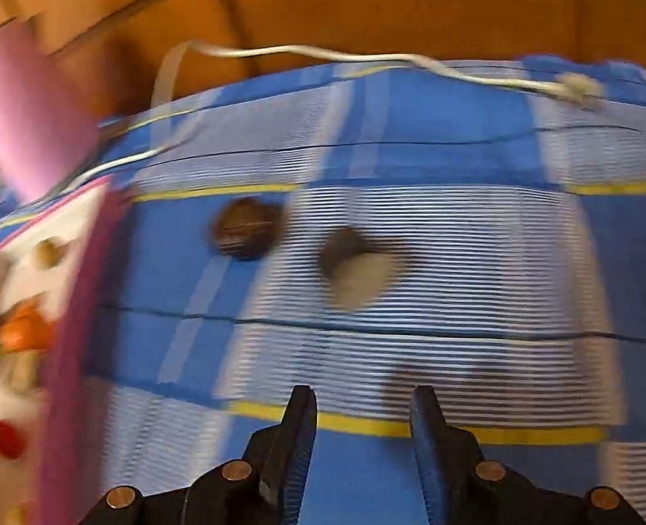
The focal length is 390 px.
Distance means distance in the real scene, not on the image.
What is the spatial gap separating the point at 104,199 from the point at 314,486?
27.9cm

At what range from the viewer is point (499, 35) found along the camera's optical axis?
0.340 meters

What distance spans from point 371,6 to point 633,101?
0.283 metres

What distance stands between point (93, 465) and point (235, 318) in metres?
0.120

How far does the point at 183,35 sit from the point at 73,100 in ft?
0.531

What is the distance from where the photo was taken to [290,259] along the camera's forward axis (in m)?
0.228

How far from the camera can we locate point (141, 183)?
0.339 m

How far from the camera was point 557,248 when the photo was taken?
18.1 cm

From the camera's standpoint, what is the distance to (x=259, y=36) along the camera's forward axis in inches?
16.18

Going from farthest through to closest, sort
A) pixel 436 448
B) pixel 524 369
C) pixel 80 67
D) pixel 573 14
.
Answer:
1. pixel 80 67
2. pixel 573 14
3. pixel 524 369
4. pixel 436 448

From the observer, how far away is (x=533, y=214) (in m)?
0.200

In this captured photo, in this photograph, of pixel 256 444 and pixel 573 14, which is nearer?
pixel 256 444

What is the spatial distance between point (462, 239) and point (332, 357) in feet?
0.315

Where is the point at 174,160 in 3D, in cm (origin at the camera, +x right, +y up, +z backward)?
(-14.4, 9.9, -34.9)

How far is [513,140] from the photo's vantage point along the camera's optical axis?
238mm

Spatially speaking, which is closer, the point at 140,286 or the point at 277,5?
the point at 140,286

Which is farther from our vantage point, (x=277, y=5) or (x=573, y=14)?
(x=277, y=5)

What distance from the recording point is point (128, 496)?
6.4 cm

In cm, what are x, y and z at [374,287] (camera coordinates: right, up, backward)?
(2.5, -1.2, -19.3)

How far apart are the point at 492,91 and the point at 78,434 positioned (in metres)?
0.362

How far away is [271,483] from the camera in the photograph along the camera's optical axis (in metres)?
0.072

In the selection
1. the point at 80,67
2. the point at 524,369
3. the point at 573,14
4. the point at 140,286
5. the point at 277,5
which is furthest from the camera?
the point at 80,67

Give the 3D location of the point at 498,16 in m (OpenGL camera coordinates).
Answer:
(0.176, 0.267, -0.323)
